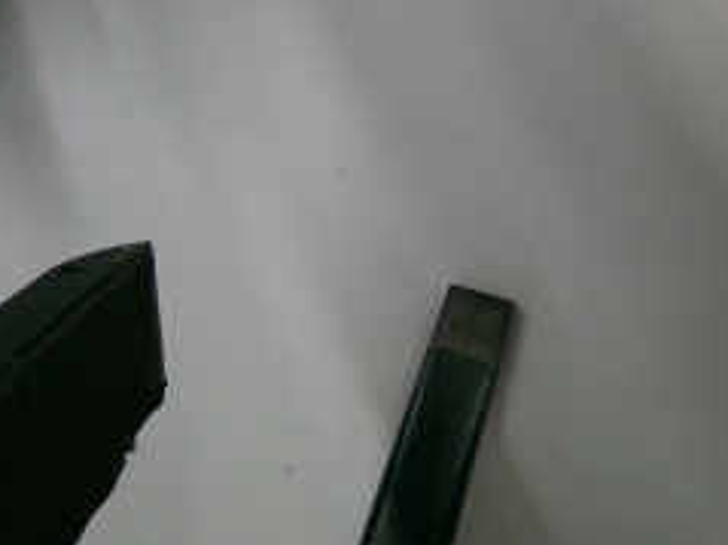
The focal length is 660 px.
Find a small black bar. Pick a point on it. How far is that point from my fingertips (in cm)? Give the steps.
Where the fingertips would meet: pixel (465, 254), depth ≈ 11.2 cm
Small black bar: pixel (440, 452), depth ≈ 14.1 cm
Forward = object depth − fingertip depth = 14.1 − 11.2 = 2.9 cm
Right of the fingertips ≈ -0.3 cm
Down from the fingertips ≈ 4.4 cm
Total distance = √(forward² + right² + down²) = √(2.9² + (-0.3)² + 4.4²) = 5.3 cm
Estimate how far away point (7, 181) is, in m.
0.185
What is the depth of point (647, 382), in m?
0.150
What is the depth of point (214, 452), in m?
0.155
